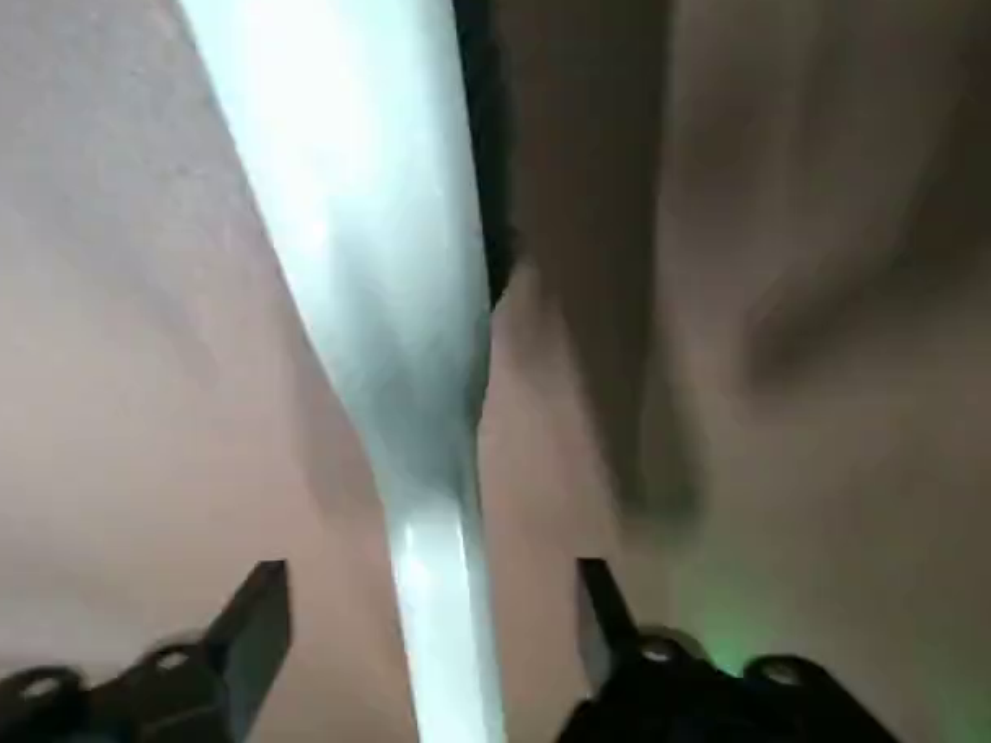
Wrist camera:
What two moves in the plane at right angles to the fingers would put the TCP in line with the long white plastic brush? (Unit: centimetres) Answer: Just 1.0 cm left and 10.2 cm up.
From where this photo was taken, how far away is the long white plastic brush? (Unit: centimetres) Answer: Close to 8.6 cm.
